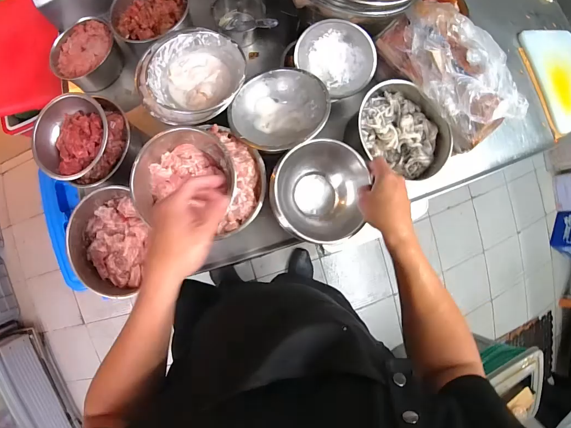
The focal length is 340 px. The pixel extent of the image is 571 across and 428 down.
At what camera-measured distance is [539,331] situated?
187.7cm

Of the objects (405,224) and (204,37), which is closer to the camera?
(405,224)

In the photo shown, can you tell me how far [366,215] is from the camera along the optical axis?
51.1cm

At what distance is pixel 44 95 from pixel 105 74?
287 mm

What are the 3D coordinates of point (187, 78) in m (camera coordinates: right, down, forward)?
(-0.177, -0.247, 0.562)

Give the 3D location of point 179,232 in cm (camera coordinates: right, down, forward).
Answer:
(-11.2, 2.1, 34.7)

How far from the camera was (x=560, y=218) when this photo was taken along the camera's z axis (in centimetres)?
176.4

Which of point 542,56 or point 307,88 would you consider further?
point 542,56

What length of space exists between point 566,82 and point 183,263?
1.251m

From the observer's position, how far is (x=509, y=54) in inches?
31.21

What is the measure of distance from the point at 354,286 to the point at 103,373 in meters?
1.451

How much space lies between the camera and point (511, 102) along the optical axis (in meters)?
0.510

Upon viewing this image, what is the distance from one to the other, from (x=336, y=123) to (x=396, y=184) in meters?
0.272

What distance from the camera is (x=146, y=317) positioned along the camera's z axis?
0.347m

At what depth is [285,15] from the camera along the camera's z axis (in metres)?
0.643

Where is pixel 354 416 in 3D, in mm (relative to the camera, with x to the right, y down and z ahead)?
(65, 182, 259)

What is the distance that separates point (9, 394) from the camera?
97.6cm

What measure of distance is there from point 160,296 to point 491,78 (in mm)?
638

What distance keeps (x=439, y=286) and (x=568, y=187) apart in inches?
82.10

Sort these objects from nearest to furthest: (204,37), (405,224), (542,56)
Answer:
1. (405,224)
2. (204,37)
3. (542,56)

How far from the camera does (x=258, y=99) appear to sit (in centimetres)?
59.4

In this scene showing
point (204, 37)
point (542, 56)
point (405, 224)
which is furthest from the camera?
point (542, 56)
